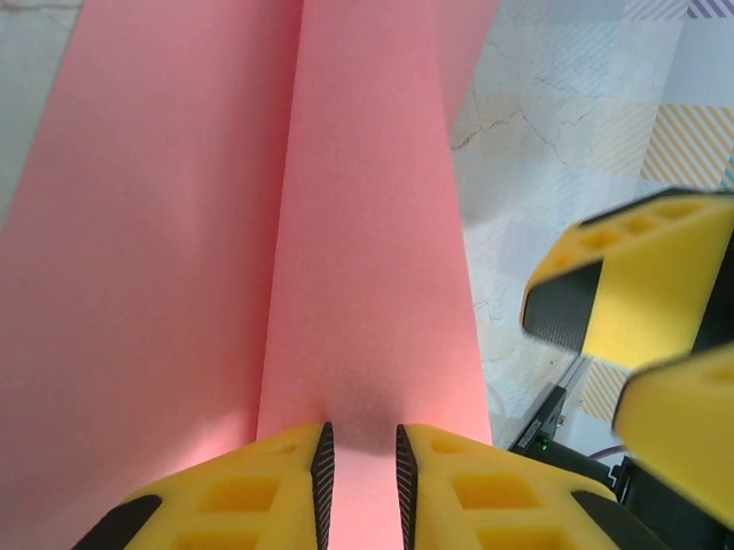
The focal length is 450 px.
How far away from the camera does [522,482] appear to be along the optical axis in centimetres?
6.7

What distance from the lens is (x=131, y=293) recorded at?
2.87 inches

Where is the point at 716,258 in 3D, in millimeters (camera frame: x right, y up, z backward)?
(97, 5, -121)

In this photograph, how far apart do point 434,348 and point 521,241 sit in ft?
0.468

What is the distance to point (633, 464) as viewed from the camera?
35.5cm

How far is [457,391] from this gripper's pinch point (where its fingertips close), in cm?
2.9

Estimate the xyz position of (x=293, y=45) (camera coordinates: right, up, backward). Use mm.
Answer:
(-13, 44, -84)

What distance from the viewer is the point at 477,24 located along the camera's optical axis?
0.134 m

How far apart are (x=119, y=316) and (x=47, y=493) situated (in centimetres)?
3.0

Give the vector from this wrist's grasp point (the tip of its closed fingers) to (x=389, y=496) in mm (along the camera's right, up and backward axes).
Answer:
(6, -19, -18)

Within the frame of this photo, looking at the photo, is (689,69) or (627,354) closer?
(627,354)

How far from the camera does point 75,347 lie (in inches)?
2.69

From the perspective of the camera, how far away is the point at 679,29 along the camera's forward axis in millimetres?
441

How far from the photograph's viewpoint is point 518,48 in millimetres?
162

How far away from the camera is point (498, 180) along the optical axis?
0.181 meters

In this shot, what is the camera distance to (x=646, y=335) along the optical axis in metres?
0.128

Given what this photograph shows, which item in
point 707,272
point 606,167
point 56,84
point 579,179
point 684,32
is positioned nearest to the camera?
point 56,84

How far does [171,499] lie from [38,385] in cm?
2.6

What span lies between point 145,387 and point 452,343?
0.066 metres

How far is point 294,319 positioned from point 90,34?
58mm

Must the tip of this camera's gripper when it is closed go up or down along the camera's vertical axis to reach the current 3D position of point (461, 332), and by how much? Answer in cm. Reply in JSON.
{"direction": "up", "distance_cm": 2.2}

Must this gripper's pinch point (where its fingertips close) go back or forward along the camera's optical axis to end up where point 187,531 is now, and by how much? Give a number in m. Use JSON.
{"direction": "back", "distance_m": 0.036}

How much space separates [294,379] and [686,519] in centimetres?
34.2

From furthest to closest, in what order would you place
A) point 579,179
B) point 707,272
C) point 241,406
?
1. point 579,179
2. point 707,272
3. point 241,406

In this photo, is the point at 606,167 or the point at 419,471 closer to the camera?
the point at 419,471

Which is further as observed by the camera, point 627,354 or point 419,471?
point 627,354

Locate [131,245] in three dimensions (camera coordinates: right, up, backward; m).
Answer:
(-0.036, 0.005, -0.071)
